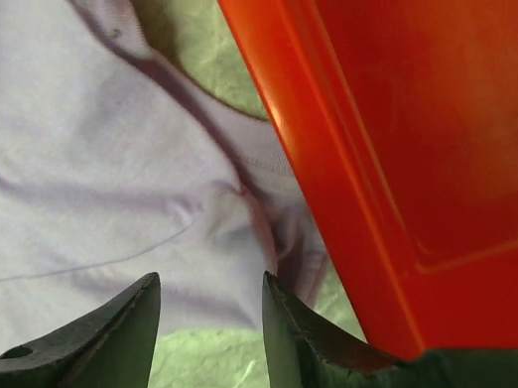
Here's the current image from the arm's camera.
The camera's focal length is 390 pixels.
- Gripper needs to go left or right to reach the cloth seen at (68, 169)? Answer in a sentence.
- In this image, the cloth seen at (68, 169) sits on the gripper's left.
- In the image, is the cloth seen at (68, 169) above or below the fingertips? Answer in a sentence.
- In the image, the cloth seen at (68, 169) is above the fingertips.
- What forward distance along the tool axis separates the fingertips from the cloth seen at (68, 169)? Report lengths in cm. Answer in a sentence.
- To be level with the cloth seen at (68, 169), the gripper must still advance 7.7 centimeters.
